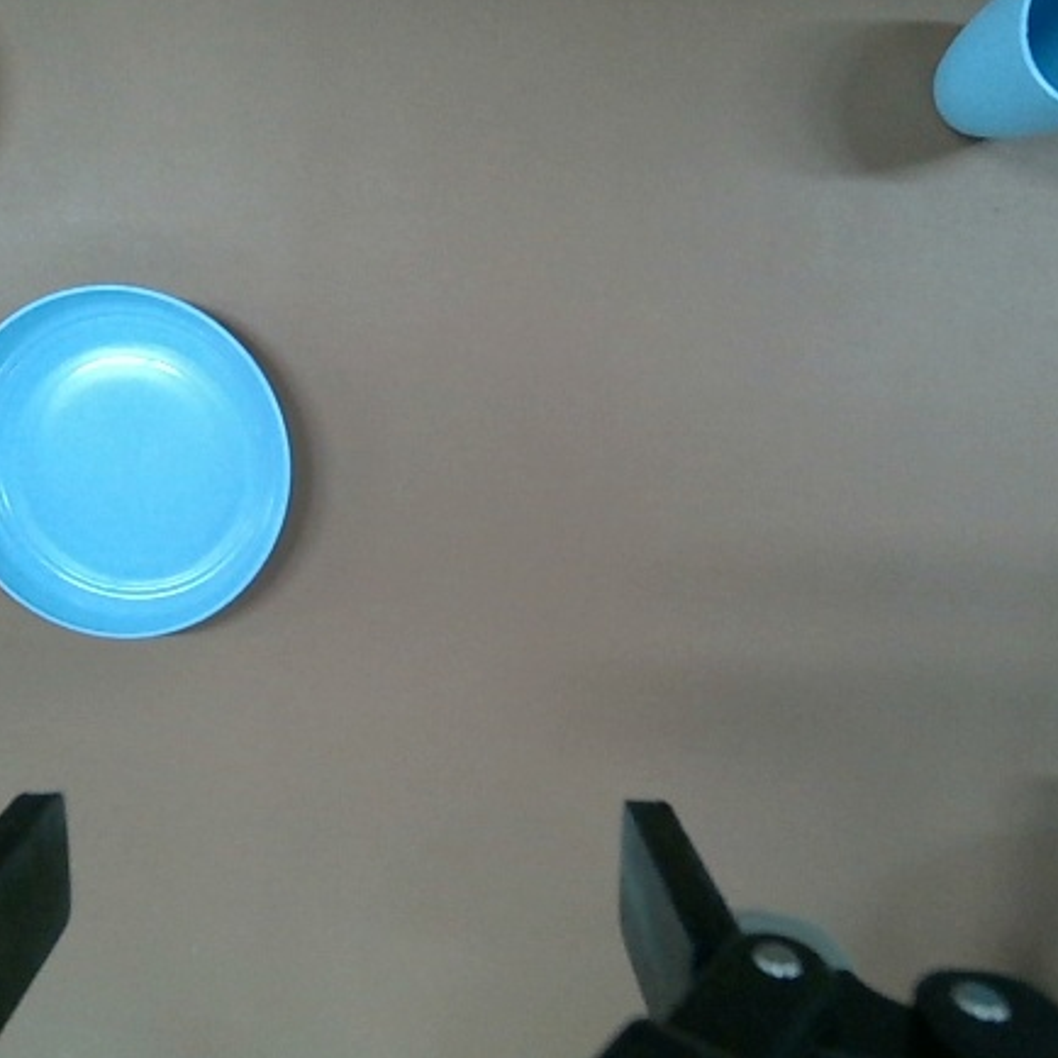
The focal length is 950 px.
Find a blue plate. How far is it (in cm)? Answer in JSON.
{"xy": [113, 432], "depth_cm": 54.2}
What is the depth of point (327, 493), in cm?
54.3
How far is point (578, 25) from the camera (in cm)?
49.8
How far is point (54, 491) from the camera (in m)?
0.550
